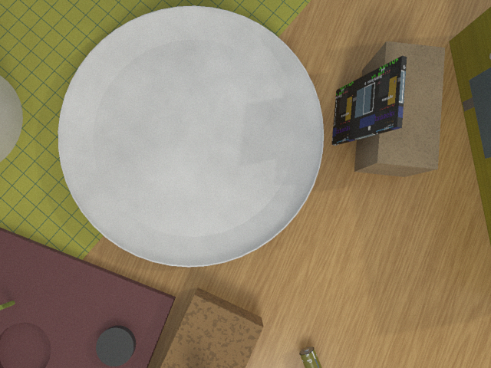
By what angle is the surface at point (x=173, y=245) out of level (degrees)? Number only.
21
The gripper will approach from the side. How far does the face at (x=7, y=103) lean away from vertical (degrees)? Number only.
5
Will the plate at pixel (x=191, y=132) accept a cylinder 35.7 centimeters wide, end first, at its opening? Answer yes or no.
No.
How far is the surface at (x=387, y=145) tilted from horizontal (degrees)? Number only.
0
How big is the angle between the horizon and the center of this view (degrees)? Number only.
85
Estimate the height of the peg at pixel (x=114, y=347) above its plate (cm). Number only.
0.7
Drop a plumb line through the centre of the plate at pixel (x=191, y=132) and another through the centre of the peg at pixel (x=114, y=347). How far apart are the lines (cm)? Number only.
20.0
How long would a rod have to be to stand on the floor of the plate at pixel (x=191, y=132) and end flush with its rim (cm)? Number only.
1.5
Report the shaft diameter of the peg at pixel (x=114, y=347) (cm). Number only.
3.3
